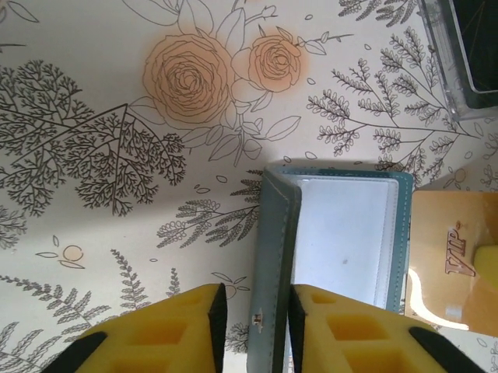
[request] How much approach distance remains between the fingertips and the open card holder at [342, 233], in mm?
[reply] 70 mm.
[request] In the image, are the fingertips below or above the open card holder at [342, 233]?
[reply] Below.
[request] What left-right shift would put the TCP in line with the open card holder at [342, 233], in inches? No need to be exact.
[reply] 2 in to the right.
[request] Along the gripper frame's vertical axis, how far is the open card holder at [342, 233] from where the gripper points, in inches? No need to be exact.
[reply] 1 in down.
